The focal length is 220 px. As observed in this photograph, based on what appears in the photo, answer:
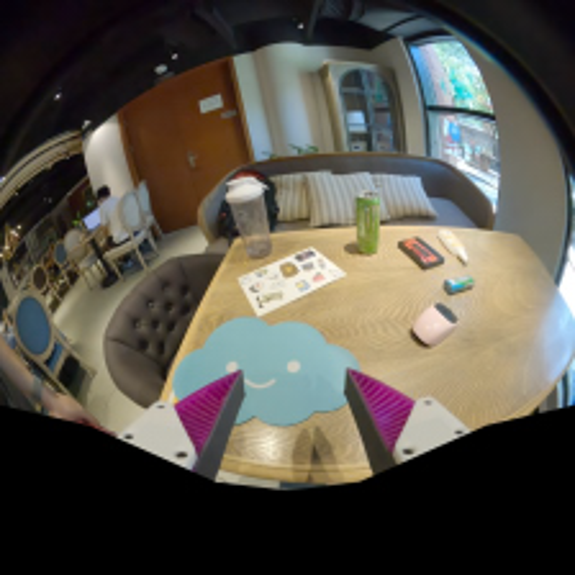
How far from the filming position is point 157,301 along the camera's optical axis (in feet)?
2.396

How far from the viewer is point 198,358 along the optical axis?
383mm

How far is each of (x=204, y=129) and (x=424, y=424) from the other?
3375 millimetres

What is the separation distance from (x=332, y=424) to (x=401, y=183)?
4.626 ft

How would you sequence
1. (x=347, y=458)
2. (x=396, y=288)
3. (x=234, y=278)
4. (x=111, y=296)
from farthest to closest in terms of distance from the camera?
(x=111, y=296) > (x=234, y=278) > (x=396, y=288) > (x=347, y=458)

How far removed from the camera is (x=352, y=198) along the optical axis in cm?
118.6

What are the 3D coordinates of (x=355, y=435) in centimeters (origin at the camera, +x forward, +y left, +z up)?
(24.0, -9.0, -19.6)

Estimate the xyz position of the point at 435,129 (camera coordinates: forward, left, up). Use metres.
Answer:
(1.452, -1.518, 1.622)

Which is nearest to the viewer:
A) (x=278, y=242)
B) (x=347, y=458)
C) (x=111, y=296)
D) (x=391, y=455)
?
(x=391, y=455)

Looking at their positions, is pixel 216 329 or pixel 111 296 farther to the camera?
pixel 111 296

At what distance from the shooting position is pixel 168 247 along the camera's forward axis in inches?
108.02

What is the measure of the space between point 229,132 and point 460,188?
2743 millimetres

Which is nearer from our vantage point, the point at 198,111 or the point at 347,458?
the point at 347,458

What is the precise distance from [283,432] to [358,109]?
282.3 cm

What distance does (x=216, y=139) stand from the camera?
2440 mm

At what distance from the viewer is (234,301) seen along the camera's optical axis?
0.491 m

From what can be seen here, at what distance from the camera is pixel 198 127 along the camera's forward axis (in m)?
2.293

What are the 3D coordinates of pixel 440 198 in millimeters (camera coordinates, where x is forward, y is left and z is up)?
(1226, -1081, 625)

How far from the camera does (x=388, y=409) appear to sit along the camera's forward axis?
93mm

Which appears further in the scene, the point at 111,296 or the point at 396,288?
the point at 111,296

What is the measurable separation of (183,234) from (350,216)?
2.629m

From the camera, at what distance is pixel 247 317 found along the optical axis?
44.9 centimetres

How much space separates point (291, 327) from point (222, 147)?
302.0 cm
